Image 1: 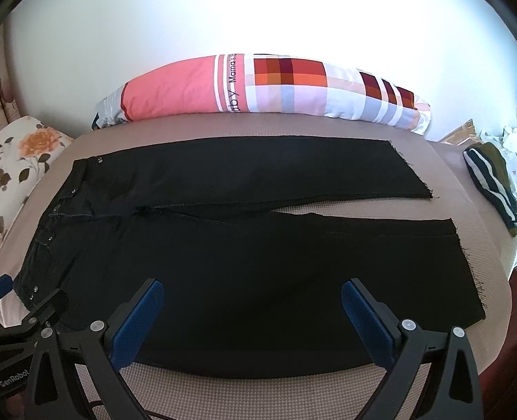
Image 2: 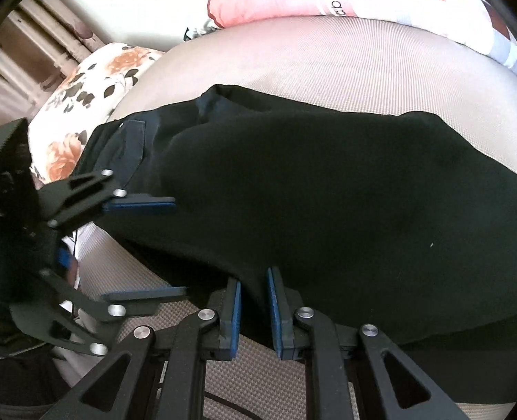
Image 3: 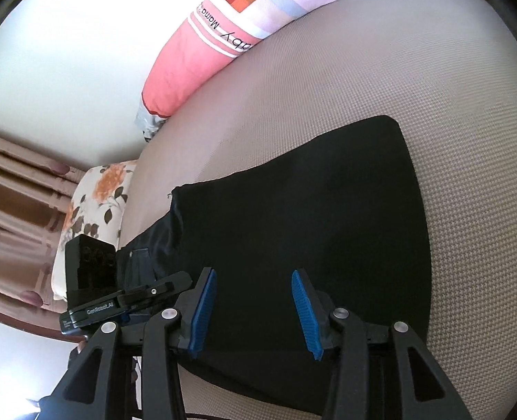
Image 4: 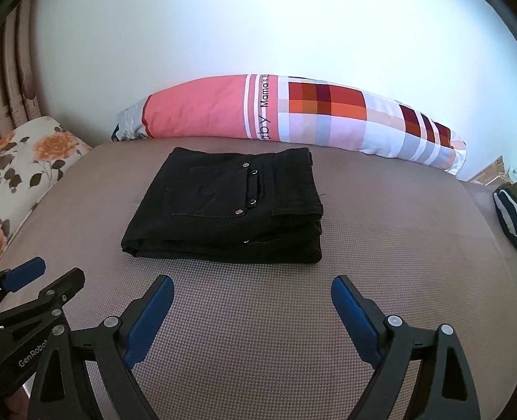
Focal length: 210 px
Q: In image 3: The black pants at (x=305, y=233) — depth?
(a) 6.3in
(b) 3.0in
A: a
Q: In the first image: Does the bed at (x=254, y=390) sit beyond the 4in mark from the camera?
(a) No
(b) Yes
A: b
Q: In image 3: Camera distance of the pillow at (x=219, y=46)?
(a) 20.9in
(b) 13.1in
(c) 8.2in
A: b
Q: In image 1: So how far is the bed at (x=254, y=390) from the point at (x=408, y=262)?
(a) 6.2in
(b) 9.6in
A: b
